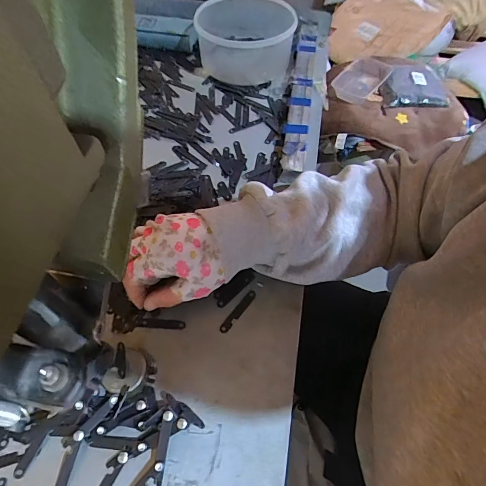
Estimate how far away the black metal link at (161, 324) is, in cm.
35.5
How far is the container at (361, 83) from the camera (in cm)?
101.2
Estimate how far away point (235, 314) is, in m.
0.358
